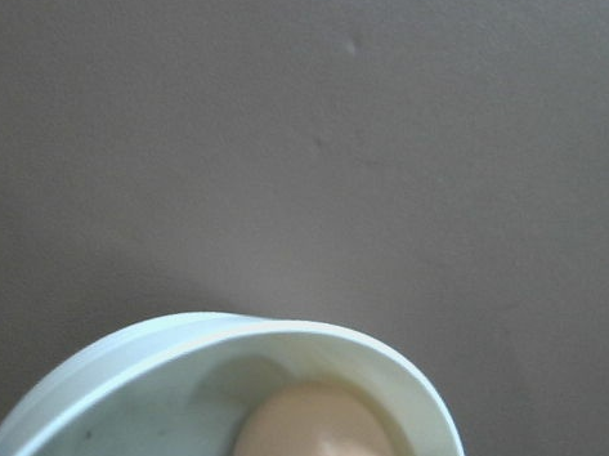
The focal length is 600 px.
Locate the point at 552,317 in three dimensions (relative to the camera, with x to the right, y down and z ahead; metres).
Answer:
(0.080, 0.029, 0.199)

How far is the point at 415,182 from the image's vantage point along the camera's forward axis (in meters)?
0.178

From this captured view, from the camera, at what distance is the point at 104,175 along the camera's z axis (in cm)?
15.1

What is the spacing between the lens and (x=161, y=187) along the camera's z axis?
15.6 cm

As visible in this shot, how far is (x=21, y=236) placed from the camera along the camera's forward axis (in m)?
0.147

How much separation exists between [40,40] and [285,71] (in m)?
0.063

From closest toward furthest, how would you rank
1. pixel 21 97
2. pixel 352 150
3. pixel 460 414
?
pixel 21 97 → pixel 352 150 → pixel 460 414

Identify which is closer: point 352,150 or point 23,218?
point 23,218

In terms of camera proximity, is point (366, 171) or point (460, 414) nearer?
point (366, 171)

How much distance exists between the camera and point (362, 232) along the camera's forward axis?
0.175m

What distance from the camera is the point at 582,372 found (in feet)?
0.676

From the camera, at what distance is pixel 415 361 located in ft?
0.612

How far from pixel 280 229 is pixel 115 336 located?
5.3 centimetres

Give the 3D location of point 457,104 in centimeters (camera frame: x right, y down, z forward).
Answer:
(4.5, -3.7, 17.9)

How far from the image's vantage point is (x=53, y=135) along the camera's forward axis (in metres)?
0.146

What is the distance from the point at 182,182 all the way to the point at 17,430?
0.245 feet

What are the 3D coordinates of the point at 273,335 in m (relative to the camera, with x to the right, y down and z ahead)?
(-0.009, 0.030, 0.167)

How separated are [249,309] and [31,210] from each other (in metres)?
0.063

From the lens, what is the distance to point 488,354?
194mm

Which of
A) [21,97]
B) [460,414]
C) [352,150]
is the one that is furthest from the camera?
[460,414]

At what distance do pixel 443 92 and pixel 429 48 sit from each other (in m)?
0.013

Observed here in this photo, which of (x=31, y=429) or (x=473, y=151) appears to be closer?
(x=31, y=429)

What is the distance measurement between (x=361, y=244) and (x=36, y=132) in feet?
0.305
